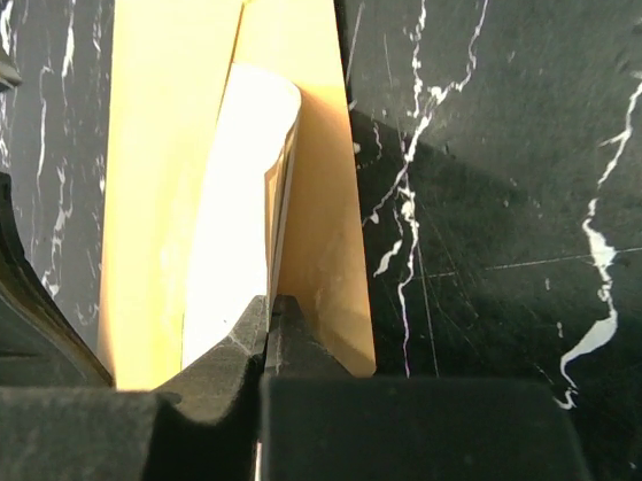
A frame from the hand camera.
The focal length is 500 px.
The surface at (30, 212) has a depth from the camera of 32.9 centimeters.
The surface at (368, 177) is more remote from the camera than the surface at (51, 471) by 10.5 centimeters.
From the viewpoint of this photo, the surface at (115, 350) is 24.2 centimeters away.
Seen from the camera, the surface at (619, 83) lies at a depth of 9.4 centimeters.
Measured from the camera, the farther of the surface at (321, 286) and the surface at (574, 85) is the surface at (321, 286).
